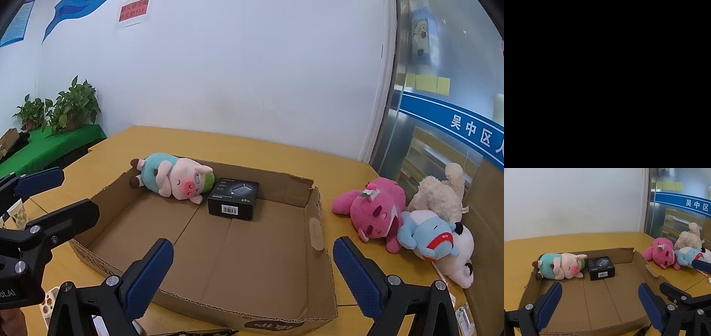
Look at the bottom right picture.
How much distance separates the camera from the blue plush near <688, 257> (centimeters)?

46.8 cm.

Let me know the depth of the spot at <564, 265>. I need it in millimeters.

366 mm.

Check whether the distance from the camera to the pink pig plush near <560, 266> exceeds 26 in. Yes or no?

No.

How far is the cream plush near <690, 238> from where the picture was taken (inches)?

20.1 in.

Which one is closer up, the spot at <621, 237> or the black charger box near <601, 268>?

The black charger box near <601, 268>.

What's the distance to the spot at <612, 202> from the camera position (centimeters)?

87.7 cm.

